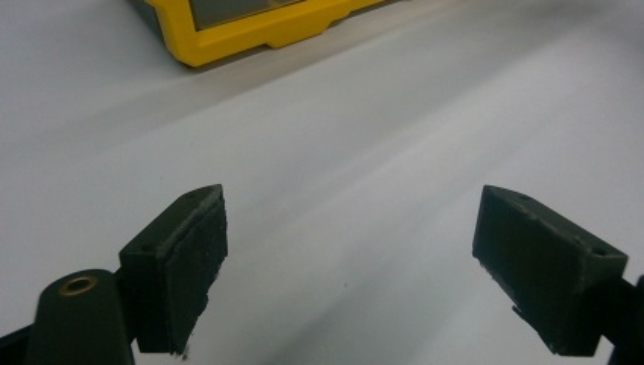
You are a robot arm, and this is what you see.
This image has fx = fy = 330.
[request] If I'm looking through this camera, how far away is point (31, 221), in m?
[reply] Maybe 0.175 m.
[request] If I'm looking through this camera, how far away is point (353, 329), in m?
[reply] Maybe 0.159 m.
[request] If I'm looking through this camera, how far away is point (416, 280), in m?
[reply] Maybe 0.175 m.
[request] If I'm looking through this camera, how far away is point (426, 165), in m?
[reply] Maybe 0.220 m.
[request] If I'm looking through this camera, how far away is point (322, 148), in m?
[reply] Maybe 0.220 m.
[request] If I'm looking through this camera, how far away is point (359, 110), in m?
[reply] Maybe 0.244 m.
